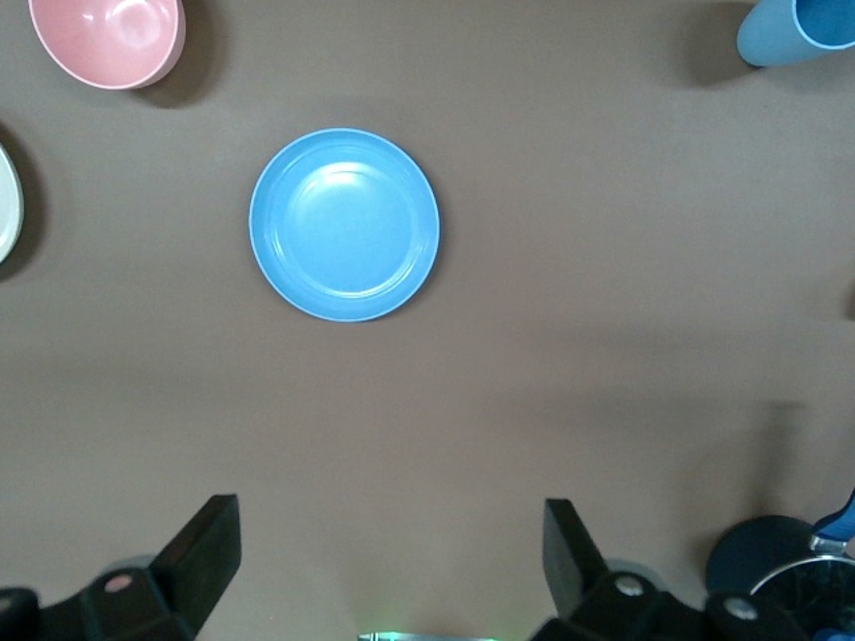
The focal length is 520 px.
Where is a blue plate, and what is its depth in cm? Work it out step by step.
Pixel: (345, 225)
Endpoints: (344, 128), (344, 321)
Apparent span = 321 - 128 = 193 px
Real span ≈ 20.0 cm
Distance = focal length * real span / apparent span = 520 * 20.0 / 193 = 53.9 cm
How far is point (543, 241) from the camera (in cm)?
55.8
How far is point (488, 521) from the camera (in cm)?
63.5
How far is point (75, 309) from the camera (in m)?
0.589
